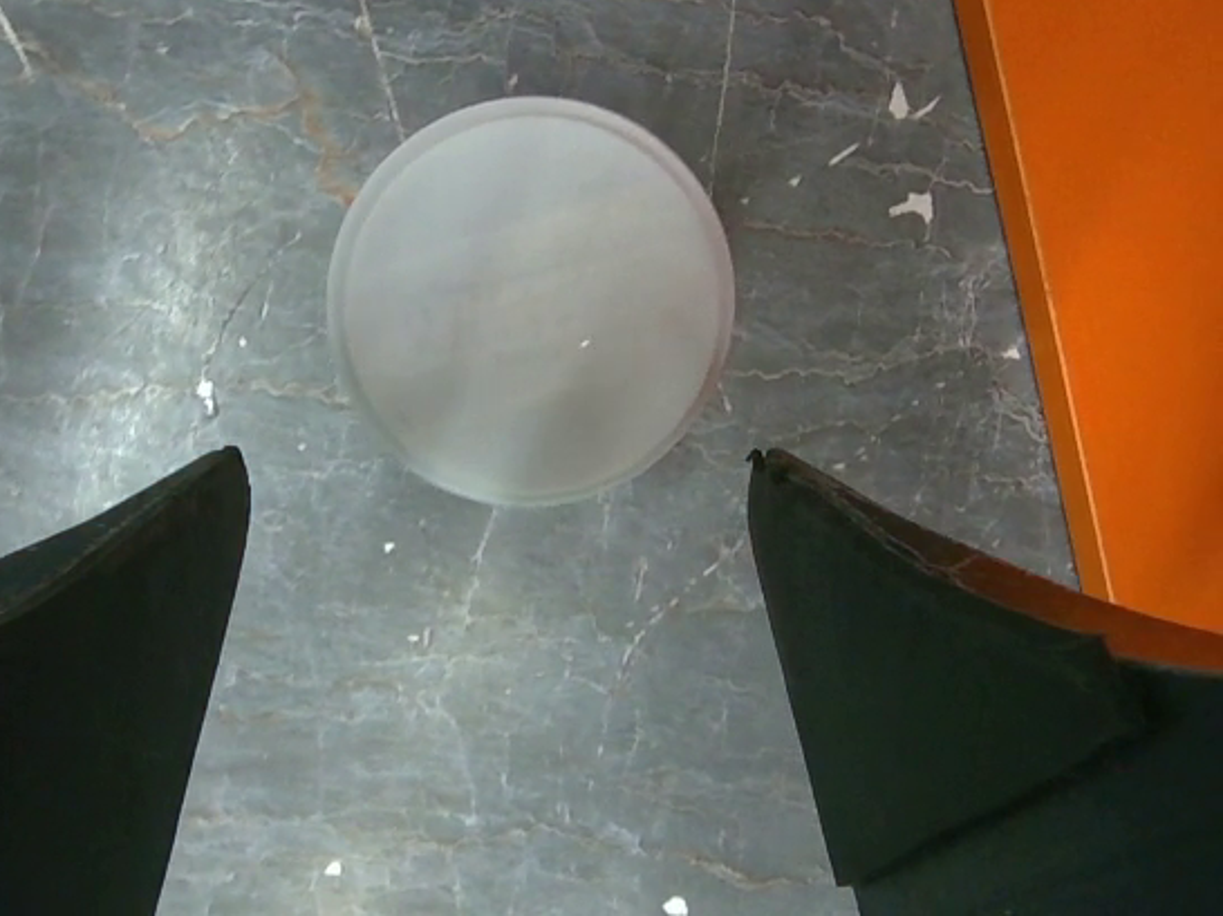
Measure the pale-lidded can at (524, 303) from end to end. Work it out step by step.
Physical size ≈ 6.5 cm
Edges: (354, 398), (709, 201)
Size in the image = √((709 - 354)² + (398 - 201)²) = 406 px
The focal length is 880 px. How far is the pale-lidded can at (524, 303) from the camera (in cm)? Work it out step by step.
Depth = focal length · physical size / size in the image = 880 · 6.5 / 406 = 14.1 cm
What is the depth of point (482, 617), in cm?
22.8
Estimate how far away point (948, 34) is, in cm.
20.4
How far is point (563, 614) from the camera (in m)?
0.229
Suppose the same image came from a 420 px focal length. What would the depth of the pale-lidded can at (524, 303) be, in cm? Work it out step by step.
Depth = focal length · physical size / size in the image = 420 · 6.5 / 406 = 6.7 cm
